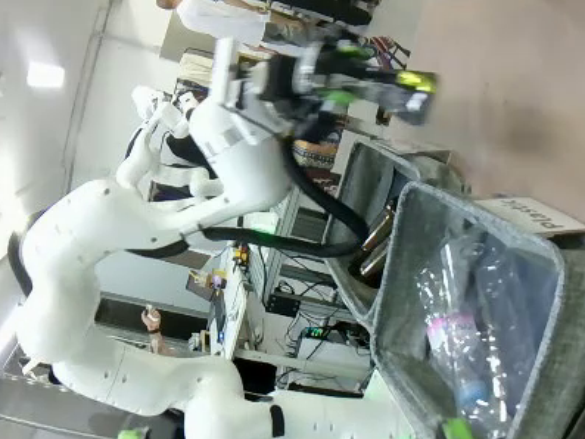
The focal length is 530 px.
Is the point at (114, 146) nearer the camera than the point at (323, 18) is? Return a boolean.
false
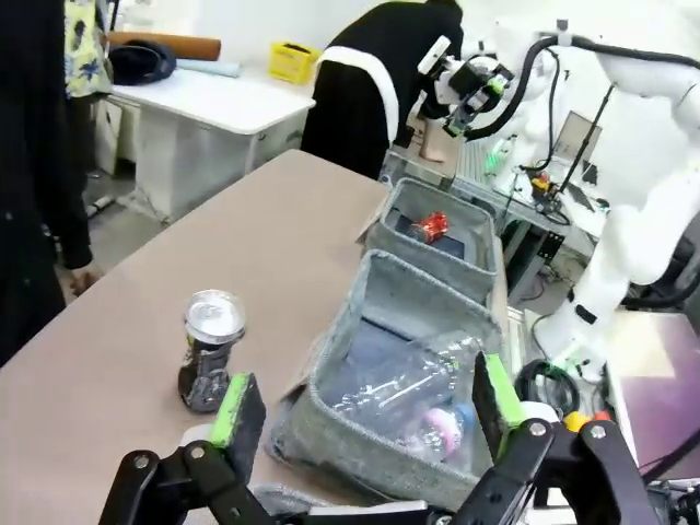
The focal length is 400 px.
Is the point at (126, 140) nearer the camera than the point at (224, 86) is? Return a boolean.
false
